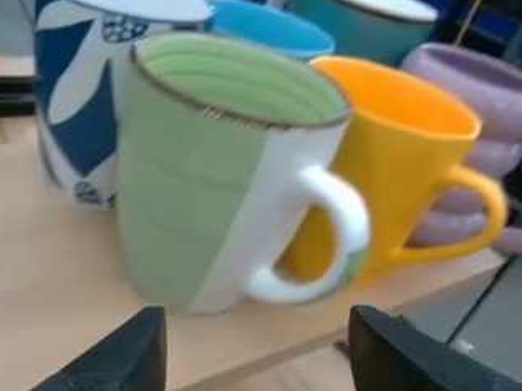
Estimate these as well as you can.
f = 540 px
- The green mug at x=234, y=86 — how wide is it in reality?
- roughly 8.6 cm
- I'd like the distance from the camera to the green mug at x=234, y=86.
- roughly 24.3 cm
- What depth would a depth sensor at the camera report for the blue mug at x=108, y=5?
- roughly 23.0 cm
- What's the distance from my viewpoint to the lilac mug at x=502, y=91?
- roughly 28.4 cm
- Compute the depth of the white handle at x=328, y=191 in camera coordinates.
- roughly 19.2 cm
